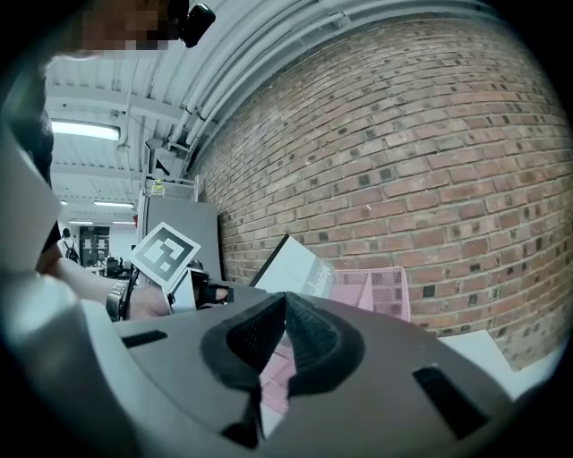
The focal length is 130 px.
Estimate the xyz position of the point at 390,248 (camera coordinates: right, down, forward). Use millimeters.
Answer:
(339, 69, 377)

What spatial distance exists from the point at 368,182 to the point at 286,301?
19.11 inches

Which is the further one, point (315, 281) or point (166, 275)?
point (315, 281)

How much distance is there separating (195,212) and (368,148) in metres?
1.05

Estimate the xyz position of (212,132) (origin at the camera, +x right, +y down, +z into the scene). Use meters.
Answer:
(-0.951, -1.209, 1.396)

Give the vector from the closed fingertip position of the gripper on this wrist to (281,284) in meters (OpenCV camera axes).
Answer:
(-0.003, 0.048, 0.120)

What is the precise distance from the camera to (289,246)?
0.28 meters

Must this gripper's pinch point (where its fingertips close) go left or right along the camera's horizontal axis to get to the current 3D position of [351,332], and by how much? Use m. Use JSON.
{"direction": "right", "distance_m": 0.037}

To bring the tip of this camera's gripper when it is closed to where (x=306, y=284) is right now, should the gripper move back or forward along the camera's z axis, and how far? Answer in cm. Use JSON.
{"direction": "forward", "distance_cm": 14.2}

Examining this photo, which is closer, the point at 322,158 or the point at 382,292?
the point at 382,292

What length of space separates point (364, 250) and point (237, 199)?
0.83m

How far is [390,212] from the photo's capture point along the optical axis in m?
0.38

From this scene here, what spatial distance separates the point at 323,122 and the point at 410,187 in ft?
1.51

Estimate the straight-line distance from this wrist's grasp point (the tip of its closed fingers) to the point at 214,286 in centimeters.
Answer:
9.5

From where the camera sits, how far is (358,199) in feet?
1.47

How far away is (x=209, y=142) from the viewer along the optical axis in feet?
4.67

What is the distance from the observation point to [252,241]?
2.607 feet

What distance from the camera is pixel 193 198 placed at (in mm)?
1323

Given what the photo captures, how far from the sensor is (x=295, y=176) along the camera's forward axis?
2.018ft

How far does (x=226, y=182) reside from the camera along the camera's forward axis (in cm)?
103.3

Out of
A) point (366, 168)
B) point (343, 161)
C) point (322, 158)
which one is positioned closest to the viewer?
point (366, 168)

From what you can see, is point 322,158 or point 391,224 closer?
point 391,224

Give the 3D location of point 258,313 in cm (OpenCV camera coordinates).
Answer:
(-1.6, 5.0, 6.9)

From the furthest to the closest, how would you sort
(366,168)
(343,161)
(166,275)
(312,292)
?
1. (343,161)
2. (366,168)
3. (312,292)
4. (166,275)

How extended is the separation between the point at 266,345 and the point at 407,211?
1.638ft

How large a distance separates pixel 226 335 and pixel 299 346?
61mm

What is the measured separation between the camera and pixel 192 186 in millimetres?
1322
